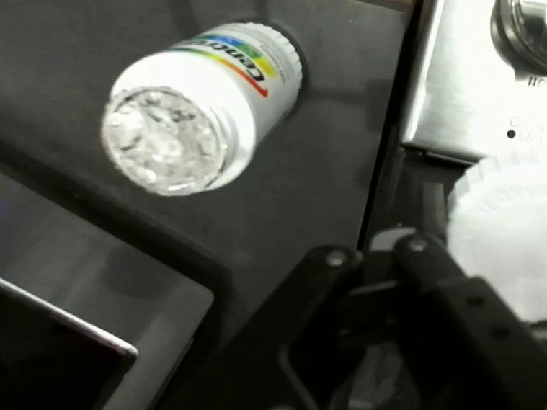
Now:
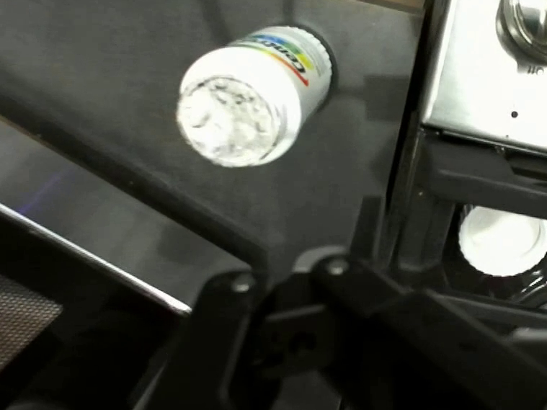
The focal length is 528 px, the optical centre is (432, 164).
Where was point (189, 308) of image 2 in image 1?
[133, 346]
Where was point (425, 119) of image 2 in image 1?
[405, 138]
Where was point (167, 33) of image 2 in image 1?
[112, 28]
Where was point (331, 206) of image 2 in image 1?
[303, 225]
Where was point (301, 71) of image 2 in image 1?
[259, 79]
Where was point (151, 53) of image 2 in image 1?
[94, 51]
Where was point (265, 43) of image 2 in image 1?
[215, 46]
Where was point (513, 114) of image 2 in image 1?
[510, 134]
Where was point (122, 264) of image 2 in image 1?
[54, 298]
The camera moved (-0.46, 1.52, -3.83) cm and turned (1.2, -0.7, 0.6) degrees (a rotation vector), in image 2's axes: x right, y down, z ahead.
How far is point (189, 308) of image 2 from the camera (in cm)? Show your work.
Match in image 1: (133, 346)
Lens distortion: small
Without the rotation = (133, 346) rotated by (-1.2, 0.7, -0.6) degrees = (141, 360)
Disparity in y = 360 - 308 = 52 px
Pixels from centre = 360 - 164 = 196 px
Depth = (focal length * move down - pixels from centre * move ahead) / disparity = (528 * 1.52 - 196 * (-3.83)) / 52 = (802.56 - (-750.68)) / 52 = 1553.24 / 52 = 29.9 cm
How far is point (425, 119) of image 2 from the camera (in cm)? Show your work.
Match in image 1: (405, 138)
Lens distortion: small
Without the rotation = (405, 138) rotated by (-1.2, 0.7, -0.6) degrees = (411, 149)
Disparity in y = 149 - 119 = 30 px
Pixels from centre = 149 - 164 = -15 px
Depth = (focal length * move down - pixels from centre * move ahead) / disparity = (528 * 1.52 - (-15) * (-3.83)) / 30 = (802.56 - 57.45) / 30 = 745.11 / 30 = 24.8 cm
